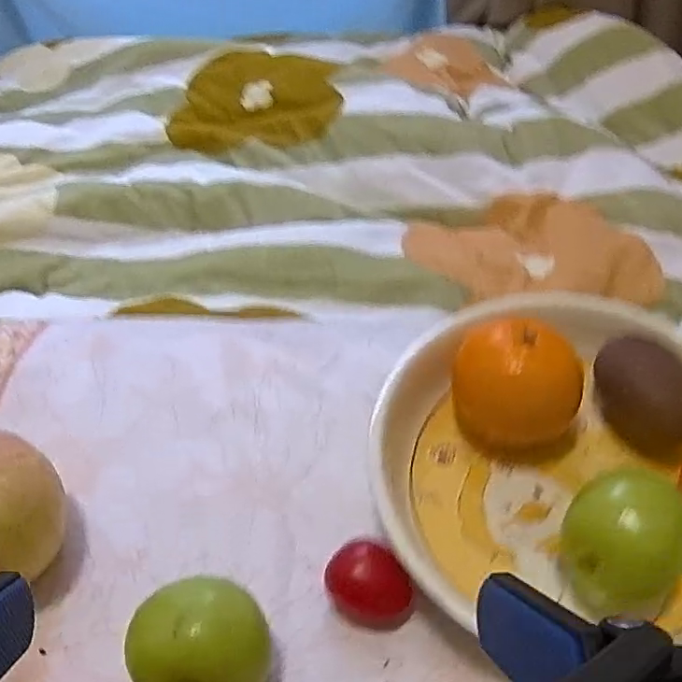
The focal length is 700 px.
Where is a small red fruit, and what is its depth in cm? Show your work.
Position in the image: (366, 581)
Edge pixels: (340, 547), (396, 628)
Size in the image = √((396 - 340)² + (628 - 547)²) = 98 px
Physical size ≈ 4.0 cm
Distance from the camera = focal length · physical size / size in the image = 700 · 4.0 / 98 = 28.6 cm
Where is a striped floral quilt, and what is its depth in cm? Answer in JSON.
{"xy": [240, 157], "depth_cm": 85.0}
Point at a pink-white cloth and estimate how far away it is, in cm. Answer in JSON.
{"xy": [192, 419], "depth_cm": 35.4}
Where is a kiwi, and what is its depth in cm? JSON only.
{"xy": [646, 395], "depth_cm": 28.3}
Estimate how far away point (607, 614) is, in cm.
24.2
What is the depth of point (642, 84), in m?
0.833
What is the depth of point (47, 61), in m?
1.134
